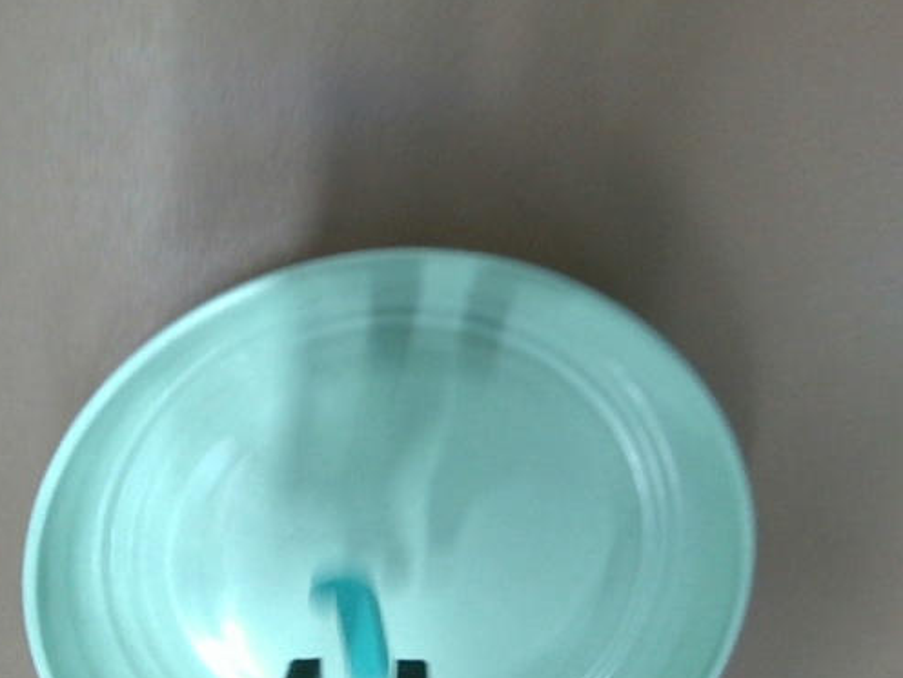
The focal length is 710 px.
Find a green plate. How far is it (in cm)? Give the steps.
Pixel: (450, 425)
Endpoints: (35, 658), (730, 438)
Size in the image = √((730 − 35)² + (658 − 438)²) = 729 px
Actual size ≈ 18.8 cm
Depth = focal length × actual size / size in the image = 710 × 18.8 / 729 = 18.3 cm
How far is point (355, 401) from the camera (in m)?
0.19
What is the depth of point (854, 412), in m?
0.21
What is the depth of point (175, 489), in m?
0.19
